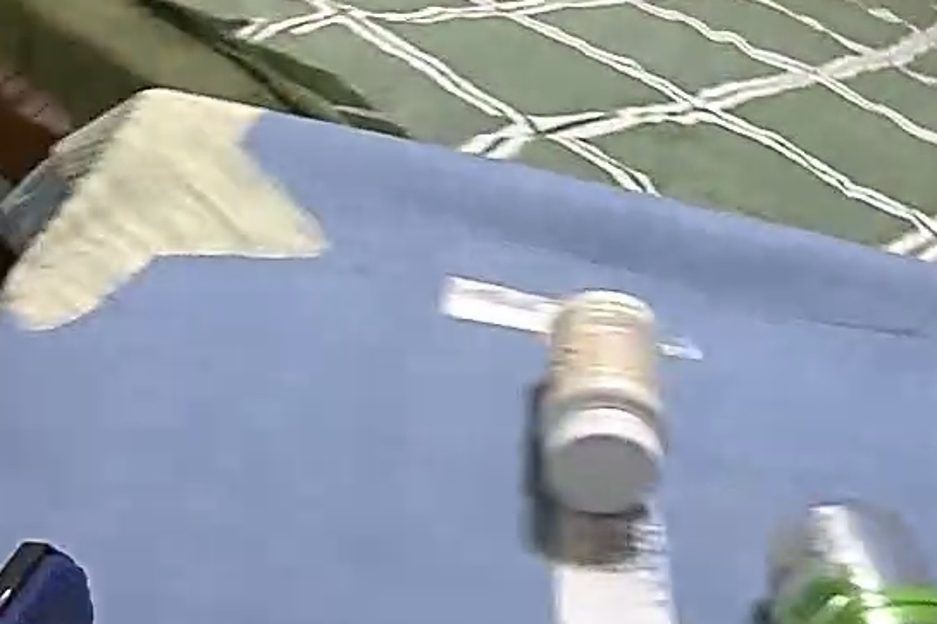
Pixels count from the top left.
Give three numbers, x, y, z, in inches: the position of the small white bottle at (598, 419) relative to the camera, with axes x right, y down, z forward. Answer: (1.2, 2.1, 14.3)
